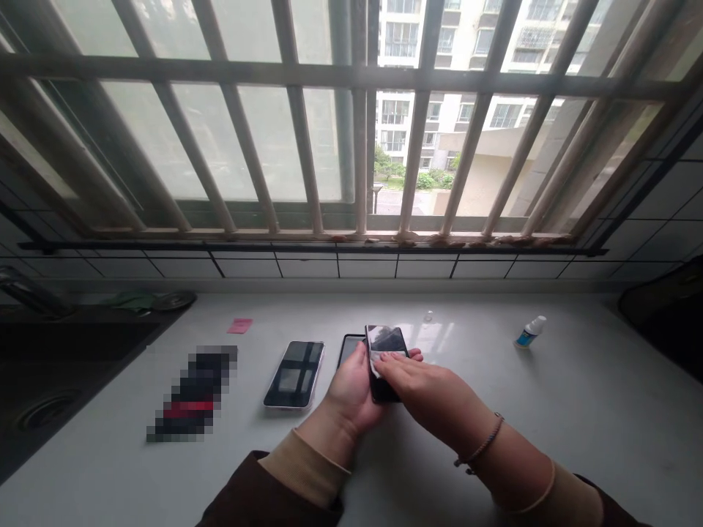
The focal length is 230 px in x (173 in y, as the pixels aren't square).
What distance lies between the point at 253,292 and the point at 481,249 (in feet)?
2.044

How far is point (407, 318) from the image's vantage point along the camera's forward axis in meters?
0.546

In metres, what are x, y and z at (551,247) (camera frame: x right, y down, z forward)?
(0.494, -0.053, 0.532)

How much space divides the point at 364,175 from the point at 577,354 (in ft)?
2.104

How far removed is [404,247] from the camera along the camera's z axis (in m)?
0.557

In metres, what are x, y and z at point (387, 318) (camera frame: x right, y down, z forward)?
(0.087, 0.174, 0.548)

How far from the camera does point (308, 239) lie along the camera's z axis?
22.42 inches

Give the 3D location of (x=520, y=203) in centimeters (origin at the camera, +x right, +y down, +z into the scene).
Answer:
(56.0, -26.4, 72.4)

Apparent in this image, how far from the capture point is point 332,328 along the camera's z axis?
20.74 inches

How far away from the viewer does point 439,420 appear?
0.249 metres

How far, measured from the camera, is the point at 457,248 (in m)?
0.552

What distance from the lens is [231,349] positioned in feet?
1.567

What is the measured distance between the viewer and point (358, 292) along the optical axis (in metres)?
0.638

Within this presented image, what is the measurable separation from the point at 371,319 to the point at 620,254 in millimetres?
667

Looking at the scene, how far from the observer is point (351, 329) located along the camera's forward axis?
52.1cm
